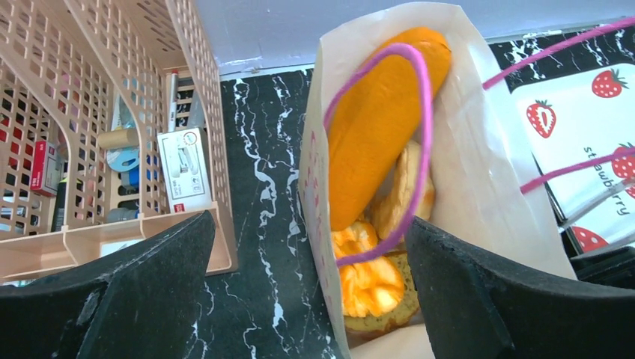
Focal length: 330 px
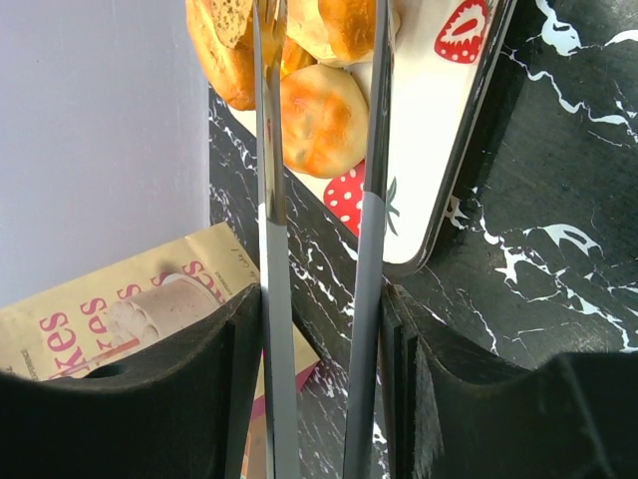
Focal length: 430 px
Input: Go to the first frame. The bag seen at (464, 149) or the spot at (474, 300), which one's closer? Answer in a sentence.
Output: Between the bag seen at (464, 149) and the spot at (474, 300), the nearer to the camera turns out to be the spot at (474, 300).
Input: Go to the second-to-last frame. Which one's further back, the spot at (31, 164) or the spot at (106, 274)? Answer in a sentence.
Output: Between the spot at (106, 274) and the spot at (31, 164), the one that lies farther from the camera is the spot at (31, 164).
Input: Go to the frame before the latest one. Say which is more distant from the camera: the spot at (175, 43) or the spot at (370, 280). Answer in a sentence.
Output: Comparing the spot at (370, 280) and the spot at (175, 43), the more distant object is the spot at (175, 43).
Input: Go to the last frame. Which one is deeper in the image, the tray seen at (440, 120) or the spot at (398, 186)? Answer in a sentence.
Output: Looking at the spot at (398, 186) and the tray seen at (440, 120), the one further back is the spot at (398, 186).
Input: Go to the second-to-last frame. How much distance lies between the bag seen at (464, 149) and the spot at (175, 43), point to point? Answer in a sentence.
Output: The segment joining the bag seen at (464, 149) and the spot at (175, 43) has a length of 41.0 centimeters.
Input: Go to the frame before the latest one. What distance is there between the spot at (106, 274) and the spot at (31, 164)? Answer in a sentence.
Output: The actual distance between the spot at (106, 274) and the spot at (31, 164) is close to 45.7 centimeters.
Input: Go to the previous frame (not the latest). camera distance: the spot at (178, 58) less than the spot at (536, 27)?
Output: yes
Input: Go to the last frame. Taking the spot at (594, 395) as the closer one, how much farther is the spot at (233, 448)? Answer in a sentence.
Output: How much farther the spot at (233, 448) is than the spot at (594, 395) from the camera: 7.8 centimeters.
